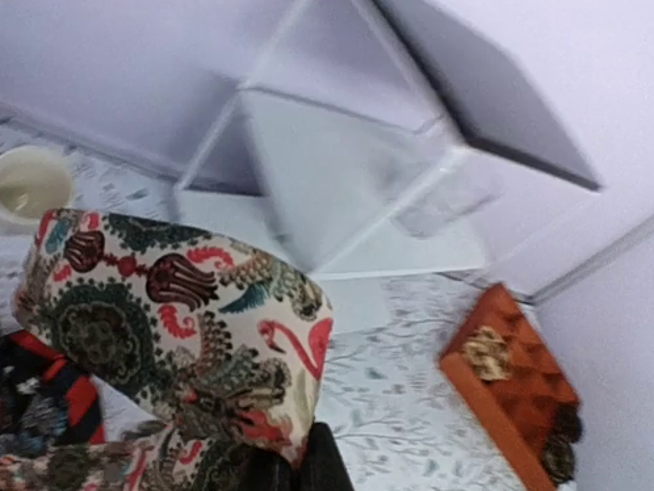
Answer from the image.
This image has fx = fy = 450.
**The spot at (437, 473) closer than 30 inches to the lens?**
yep

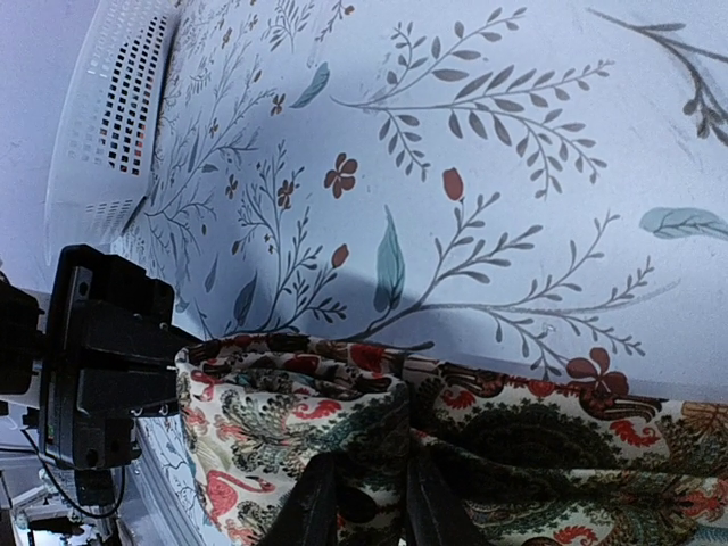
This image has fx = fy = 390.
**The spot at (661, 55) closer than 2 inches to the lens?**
nope

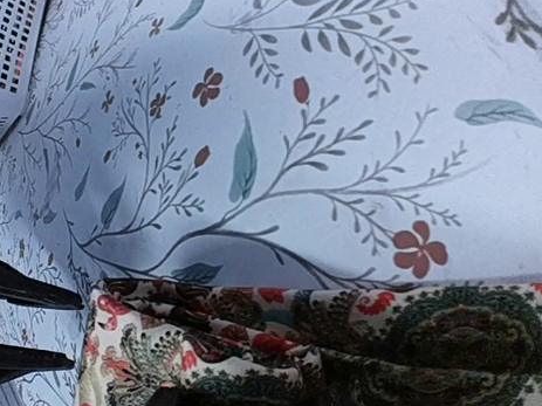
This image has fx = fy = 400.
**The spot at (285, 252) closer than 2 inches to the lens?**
nope

